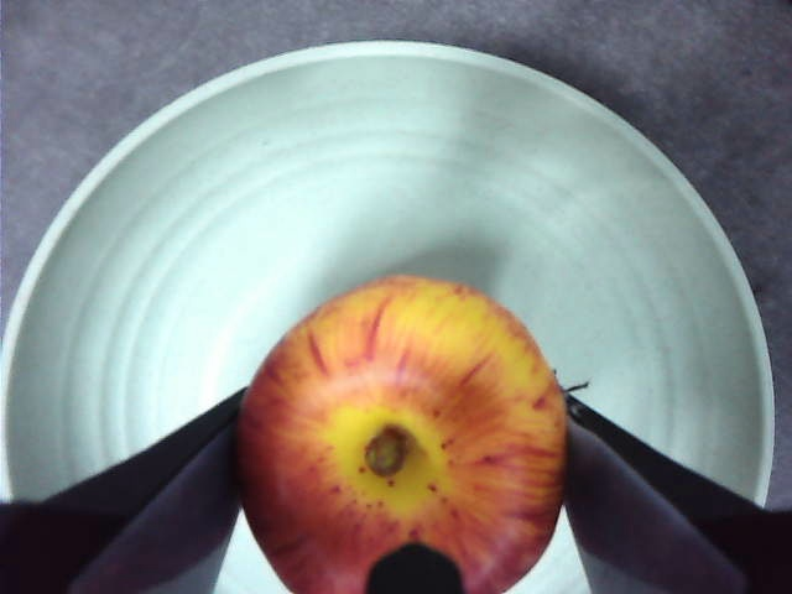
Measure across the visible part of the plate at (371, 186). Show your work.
Real size ~ 18.5 cm
Edge pixels: (28, 271), (743, 273)
Size in pixels = sqrt((743 - 28)**2 + (273 - 271)**2) = 715 px
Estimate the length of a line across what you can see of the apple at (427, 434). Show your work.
Real size ~ 6.3 cm
Edge pixels: (238, 434), (564, 434)
Size in pixels = 564 - 238 = 326 px
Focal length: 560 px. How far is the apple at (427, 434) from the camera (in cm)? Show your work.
Depth = focal length * real size / size in pixels = 560 * 6.3 / 326 = 10.8 cm
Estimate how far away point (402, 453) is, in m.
0.10
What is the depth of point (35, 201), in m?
0.16
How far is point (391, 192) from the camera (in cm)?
16.3
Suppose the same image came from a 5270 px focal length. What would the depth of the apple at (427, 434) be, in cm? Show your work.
Depth = focal length * real size / size in pixels = 5270 * 6.3 / 326 = 101.8 cm
